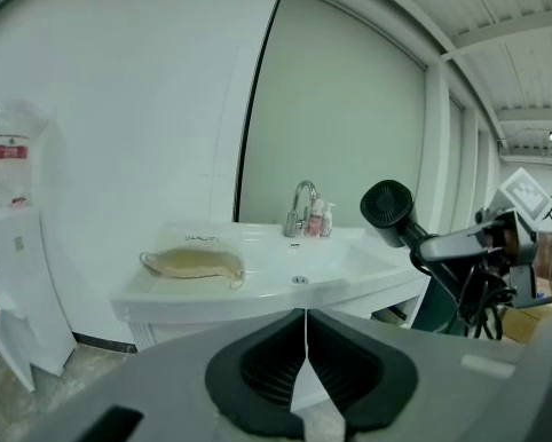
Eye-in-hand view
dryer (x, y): (x=386, y=207)
